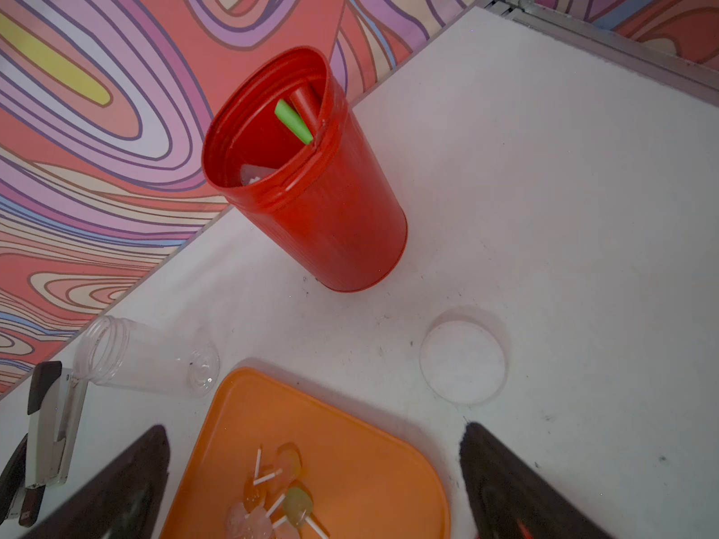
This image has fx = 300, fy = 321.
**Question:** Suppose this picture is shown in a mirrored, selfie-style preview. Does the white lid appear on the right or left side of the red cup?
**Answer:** left

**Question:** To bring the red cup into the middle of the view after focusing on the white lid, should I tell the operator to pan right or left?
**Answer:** left

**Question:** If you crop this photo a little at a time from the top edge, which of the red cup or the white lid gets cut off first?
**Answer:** the red cup

